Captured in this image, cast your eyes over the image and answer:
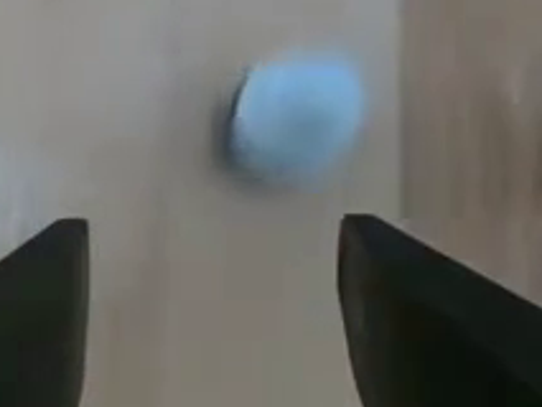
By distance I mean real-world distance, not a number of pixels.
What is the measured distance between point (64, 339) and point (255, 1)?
0.289 ft

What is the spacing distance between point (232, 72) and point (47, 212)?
43mm

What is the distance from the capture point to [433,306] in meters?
0.08

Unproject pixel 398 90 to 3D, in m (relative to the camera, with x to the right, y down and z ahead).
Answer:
(0.023, -0.022, 0.160)

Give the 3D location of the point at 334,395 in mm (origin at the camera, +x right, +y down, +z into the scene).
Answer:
(11, 34, 155)

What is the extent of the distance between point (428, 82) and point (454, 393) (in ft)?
0.30

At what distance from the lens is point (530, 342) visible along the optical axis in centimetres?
7.6

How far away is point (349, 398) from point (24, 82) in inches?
3.22

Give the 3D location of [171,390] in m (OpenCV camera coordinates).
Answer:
(-0.018, 0.033, 0.149)

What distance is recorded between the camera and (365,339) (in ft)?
0.33

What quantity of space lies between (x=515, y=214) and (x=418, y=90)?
1.15 inches

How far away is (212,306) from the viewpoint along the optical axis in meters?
0.15

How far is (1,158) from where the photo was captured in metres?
0.14

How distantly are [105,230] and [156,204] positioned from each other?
10mm

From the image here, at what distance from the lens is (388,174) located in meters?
0.16

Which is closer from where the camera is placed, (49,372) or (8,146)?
(49,372)

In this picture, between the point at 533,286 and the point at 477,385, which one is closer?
the point at 477,385

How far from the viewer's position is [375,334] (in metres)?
0.10

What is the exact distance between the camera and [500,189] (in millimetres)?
163

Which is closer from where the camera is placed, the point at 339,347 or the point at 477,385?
the point at 477,385

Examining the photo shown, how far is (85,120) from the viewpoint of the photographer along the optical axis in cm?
14.8
